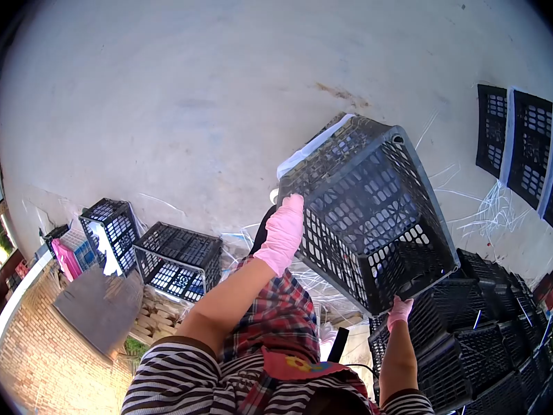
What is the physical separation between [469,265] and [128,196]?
227.5 centimetres

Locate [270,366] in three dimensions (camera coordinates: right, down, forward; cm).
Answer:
(-0.9, 19.7, 20.9)

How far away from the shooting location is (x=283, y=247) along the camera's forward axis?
376 millimetres

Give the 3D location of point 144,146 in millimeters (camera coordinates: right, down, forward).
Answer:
(-724, -339, 968)

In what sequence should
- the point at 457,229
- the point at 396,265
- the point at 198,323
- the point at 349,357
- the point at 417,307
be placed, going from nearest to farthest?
the point at 198,323, the point at 396,265, the point at 417,307, the point at 457,229, the point at 349,357

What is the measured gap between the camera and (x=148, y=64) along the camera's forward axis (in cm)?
75.9

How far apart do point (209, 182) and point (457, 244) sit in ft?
5.23

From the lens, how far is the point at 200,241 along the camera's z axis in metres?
1.19

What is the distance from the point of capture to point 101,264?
124.5 cm

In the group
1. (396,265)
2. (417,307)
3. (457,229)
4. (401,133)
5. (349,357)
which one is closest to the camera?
(401,133)

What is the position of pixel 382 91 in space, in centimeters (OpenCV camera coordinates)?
(46.8, -52.2, 75.5)

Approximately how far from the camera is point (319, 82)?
760 millimetres

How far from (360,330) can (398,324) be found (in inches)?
52.68

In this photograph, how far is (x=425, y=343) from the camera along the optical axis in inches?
24.11

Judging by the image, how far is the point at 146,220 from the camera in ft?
4.12

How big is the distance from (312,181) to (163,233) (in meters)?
1.02

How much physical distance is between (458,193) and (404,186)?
0.61 m

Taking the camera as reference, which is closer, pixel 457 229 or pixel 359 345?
pixel 457 229

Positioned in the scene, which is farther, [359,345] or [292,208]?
[359,345]

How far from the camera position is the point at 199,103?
2.685ft

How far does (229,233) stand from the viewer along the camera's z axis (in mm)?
1240

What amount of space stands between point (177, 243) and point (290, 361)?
107.6 cm
